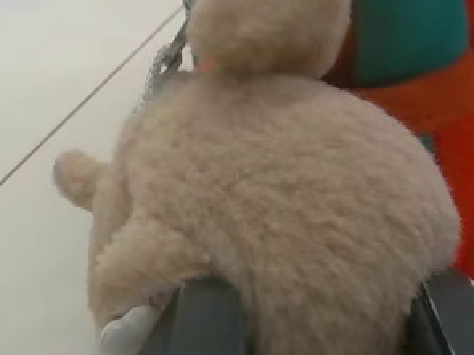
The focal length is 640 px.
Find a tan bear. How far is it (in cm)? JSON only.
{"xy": [270, 217], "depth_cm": 8.0}
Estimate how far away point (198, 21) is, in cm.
9.4
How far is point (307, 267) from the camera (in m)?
0.076
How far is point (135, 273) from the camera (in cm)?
8.9
